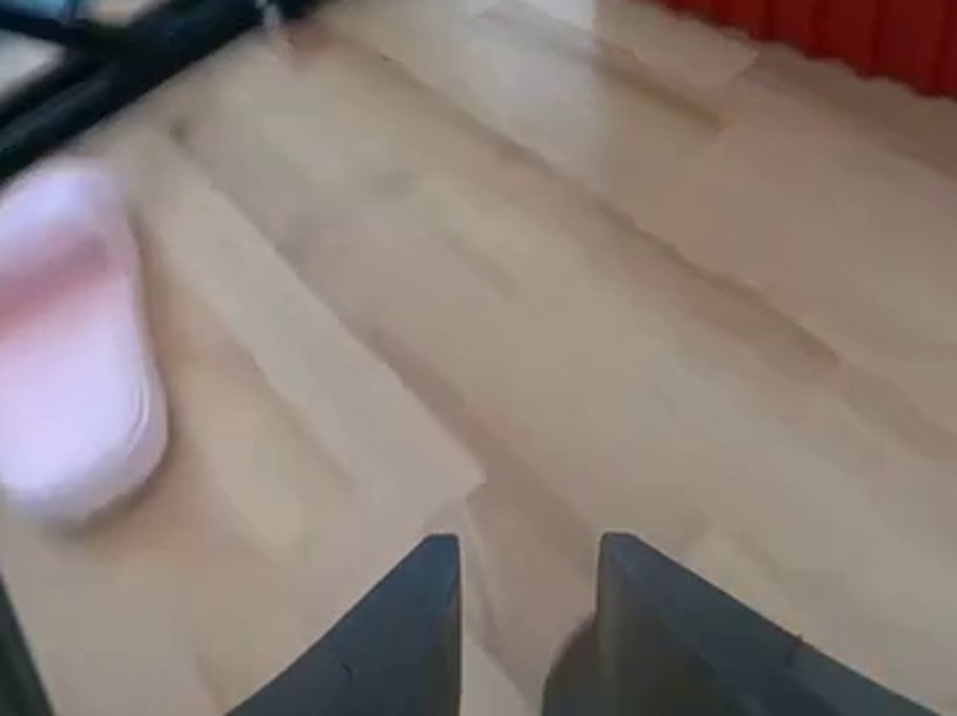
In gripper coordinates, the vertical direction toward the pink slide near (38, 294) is down.
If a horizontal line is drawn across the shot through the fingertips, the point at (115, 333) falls above it.
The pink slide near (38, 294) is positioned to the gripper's left.
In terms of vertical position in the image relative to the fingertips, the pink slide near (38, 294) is further up.
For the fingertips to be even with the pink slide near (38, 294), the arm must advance 336mm.
